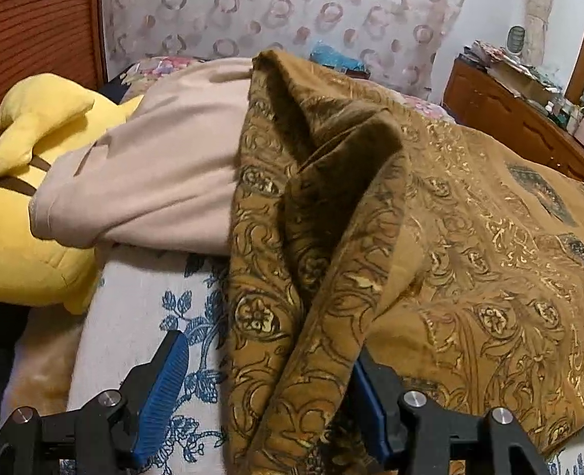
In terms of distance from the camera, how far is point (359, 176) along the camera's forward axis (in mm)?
123

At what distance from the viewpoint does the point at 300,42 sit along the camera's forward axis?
5.391ft

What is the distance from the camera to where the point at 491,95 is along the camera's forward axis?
1.469 m

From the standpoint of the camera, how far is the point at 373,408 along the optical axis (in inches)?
2.86

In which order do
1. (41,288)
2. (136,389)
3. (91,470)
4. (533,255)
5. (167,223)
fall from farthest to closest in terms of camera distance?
(41,288) → (533,255) → (167,223) → (136,389) → (91,470)

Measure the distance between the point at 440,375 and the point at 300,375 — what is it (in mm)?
64

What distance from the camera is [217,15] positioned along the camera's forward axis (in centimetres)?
145.2

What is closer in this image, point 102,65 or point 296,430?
point 296,430

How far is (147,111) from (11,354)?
0.370 metres

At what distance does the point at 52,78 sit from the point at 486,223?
53.5cm

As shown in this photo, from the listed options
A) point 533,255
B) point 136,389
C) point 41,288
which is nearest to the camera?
point 136,389

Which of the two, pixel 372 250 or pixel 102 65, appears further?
pixel 102 65

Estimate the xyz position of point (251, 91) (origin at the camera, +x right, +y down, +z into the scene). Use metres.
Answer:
(-0.026, -0.099, 0.197)

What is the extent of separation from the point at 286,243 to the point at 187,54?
1.940 meters

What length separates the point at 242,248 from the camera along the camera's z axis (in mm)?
124

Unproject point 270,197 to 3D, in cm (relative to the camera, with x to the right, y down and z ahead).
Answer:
(-1.0, -1.8, 14.3)

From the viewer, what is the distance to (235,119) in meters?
0.174

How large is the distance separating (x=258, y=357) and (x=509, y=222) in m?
0.231

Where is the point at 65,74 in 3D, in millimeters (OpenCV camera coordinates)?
(-619, -483, 630)

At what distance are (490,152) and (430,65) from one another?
192.7 centimetres

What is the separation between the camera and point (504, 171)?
0.923 ft

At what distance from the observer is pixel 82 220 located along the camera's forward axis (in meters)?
0.127

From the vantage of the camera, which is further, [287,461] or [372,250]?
[372,250]
